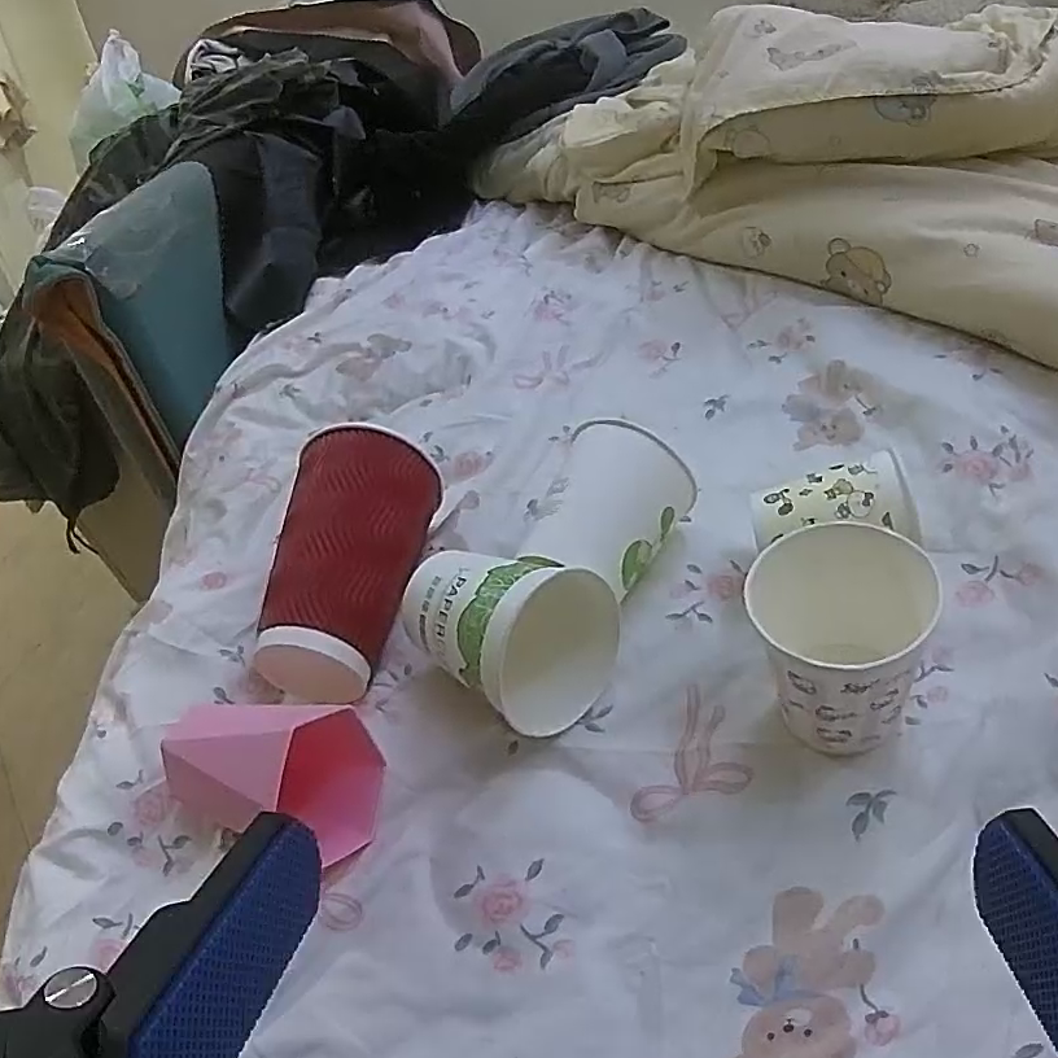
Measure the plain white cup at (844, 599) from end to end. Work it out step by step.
Actual size ≈ 8.8 cm
Endpoints: (819, 525), (891, 737)
Apparent size = √((891 - 819)² + (737 - 525)²) = 224 px
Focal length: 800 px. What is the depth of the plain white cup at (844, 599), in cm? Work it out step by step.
Depth = focal length × actual size / apparent size = 800 × 8.8 / 224 = 31.4 cm
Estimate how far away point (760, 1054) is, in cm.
22.9
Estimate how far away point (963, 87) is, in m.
0.459
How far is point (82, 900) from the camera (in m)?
0.284
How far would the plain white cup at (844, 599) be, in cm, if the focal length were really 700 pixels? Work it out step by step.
Depth = focal length × actual size / apparent size = 700 × 8.8 / 224 = 27.5 cm
